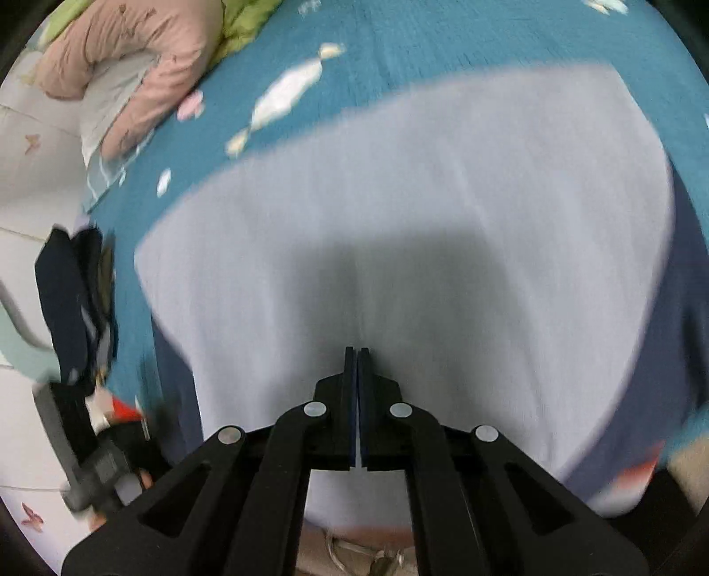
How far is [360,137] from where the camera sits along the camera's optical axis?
0.560 ft

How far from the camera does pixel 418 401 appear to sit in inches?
5.00

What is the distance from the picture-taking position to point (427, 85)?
0.16 metres

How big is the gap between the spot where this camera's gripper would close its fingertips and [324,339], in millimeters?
31

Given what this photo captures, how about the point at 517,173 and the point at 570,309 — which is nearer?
the point at 570,309

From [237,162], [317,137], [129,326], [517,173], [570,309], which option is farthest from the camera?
[129,326]

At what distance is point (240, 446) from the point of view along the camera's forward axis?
61 mm

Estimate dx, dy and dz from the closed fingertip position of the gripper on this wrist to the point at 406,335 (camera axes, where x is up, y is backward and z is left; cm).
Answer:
(1.5, -0.6, -2.6)

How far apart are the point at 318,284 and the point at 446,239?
0.252 ft

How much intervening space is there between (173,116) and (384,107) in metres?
0.43

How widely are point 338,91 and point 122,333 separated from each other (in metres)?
0.44

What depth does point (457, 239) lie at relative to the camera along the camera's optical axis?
134 mm

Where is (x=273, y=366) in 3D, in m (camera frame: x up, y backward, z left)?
(-0.046, -0.163, 0.050)

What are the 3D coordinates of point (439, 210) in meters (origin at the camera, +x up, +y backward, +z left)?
(0.044, -0.140, -0.047)

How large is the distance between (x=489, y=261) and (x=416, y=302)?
0.04m

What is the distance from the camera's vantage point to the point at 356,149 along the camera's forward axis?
6.68 inches

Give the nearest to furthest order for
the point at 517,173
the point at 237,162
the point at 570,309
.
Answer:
the point at 570,309 < the point at 517,173 < the point at 237,162

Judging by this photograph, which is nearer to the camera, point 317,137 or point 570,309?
point 570,309

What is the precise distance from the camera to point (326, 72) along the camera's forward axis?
0.687ft

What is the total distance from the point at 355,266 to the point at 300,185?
77 millimetres

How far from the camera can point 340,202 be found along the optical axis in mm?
166

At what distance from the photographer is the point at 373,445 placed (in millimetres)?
68

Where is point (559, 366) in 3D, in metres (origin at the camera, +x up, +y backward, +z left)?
(-0.036, -0.102, -0.099)

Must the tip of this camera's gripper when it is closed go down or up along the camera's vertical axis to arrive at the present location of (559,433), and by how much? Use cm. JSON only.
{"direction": "down", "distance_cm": 3.4}

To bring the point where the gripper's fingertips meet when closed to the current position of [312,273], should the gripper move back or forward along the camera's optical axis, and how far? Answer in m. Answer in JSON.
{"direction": "forward", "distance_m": 0.035}

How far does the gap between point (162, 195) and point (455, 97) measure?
0.37m

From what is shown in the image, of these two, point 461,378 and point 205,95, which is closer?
point 461,378
